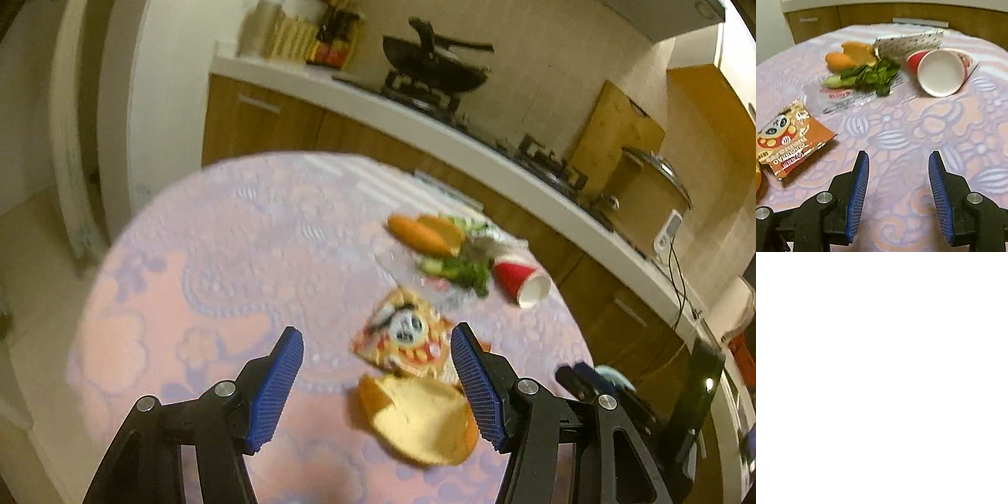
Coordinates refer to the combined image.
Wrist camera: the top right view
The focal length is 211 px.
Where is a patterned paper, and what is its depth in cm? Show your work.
Location: (907, 43)
Edges: (878, 53), (940, 45)
Span in pixels = sqrt((940 - 878)^2 + (53 - 45)^2) = 63 px
Actual span ≈ 8.2 cm
Distance = focal length * actual span / span in pixels = 211 * 8.2 / 63 = 27.5 cm
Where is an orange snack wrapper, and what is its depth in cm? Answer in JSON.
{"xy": [791, 140], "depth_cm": 19.3}
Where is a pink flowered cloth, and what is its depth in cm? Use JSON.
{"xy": [986, 145], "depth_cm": 16.9}
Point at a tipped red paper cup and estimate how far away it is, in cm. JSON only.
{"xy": [941, 72], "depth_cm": 21.5}
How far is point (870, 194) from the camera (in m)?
0.15
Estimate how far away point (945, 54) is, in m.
0.21
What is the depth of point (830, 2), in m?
0.56
